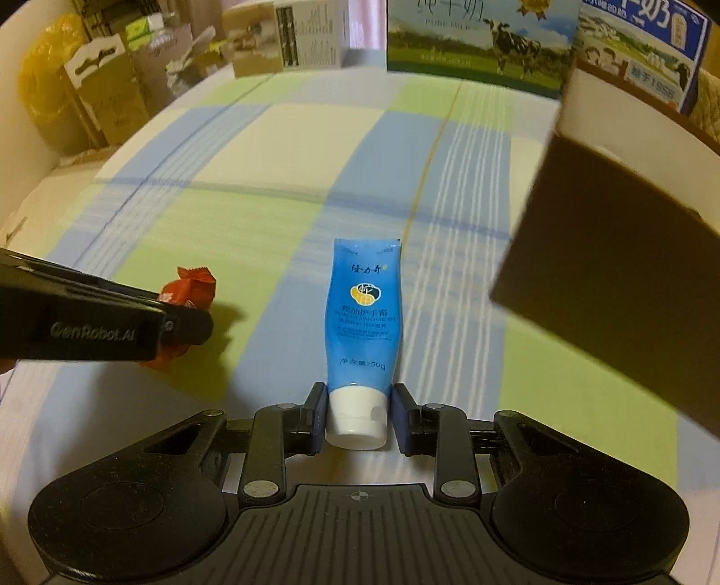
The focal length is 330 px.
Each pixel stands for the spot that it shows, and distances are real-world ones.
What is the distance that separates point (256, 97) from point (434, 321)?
0.40m

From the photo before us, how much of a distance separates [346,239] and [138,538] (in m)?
0.22

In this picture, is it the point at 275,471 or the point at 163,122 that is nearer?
the point at 275,471

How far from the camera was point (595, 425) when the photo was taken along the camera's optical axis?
155mm

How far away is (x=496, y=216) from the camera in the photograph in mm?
244

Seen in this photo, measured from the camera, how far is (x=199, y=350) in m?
0.19

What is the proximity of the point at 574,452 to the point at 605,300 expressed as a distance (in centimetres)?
11.8

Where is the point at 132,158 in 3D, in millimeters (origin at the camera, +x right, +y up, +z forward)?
(-294, 198, 328)

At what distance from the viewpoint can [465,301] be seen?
20.3cm

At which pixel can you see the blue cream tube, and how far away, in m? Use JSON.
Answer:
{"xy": [365, 311], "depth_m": 0.168}

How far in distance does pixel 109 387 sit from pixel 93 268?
12.7 cm

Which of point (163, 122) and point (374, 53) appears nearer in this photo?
point (163, 122)

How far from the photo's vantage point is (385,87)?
0.38m

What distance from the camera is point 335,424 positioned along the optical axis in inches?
5.04

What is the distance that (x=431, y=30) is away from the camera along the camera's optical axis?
13.53 inches

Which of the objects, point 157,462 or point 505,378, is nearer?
point 157,462

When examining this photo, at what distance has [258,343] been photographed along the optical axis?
191mm

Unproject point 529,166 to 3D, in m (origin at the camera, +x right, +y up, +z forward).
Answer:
(0.169, 0.145, 0.283)
